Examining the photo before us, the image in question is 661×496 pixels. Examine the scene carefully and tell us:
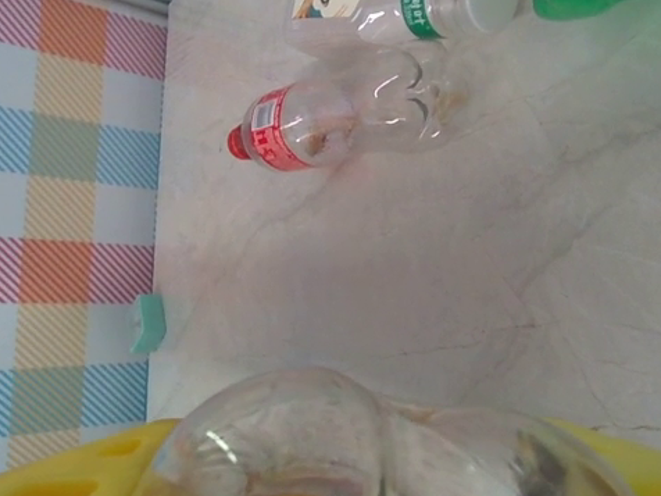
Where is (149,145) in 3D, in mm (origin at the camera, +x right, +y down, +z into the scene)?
(-278, -158, 842)

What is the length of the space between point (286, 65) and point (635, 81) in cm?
32.7

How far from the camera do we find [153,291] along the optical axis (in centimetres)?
78.1

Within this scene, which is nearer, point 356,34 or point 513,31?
point 513,31

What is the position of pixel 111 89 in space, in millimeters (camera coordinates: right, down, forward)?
(-324, -235, 812)

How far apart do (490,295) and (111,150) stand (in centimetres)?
68.0

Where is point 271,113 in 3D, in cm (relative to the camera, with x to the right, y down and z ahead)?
(-4.1, -9.4, 37.9)

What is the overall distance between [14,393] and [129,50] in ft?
1.688

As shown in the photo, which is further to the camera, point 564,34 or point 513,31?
point 513,31

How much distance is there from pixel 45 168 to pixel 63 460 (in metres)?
0.781

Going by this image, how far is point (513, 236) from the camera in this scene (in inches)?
11.08

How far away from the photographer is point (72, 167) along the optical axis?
778 mm

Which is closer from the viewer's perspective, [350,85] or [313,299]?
[350,85]

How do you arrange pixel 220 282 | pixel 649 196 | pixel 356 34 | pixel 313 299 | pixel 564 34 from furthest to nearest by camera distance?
pixel 220 282
pixel 313 299
pixel 356 34
pixel 564 34
pixel 649 196

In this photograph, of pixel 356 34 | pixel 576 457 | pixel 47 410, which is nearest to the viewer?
pixel 576 457

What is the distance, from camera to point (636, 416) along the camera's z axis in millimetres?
224

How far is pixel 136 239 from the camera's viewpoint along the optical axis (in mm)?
824

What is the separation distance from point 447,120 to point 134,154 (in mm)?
625

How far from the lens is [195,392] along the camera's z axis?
627 millimetres

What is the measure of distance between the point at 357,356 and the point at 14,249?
1.857 ft

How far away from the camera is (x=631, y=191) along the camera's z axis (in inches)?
9.12

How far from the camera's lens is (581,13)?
0.232 meters

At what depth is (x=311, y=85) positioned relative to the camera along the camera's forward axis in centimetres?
36.7
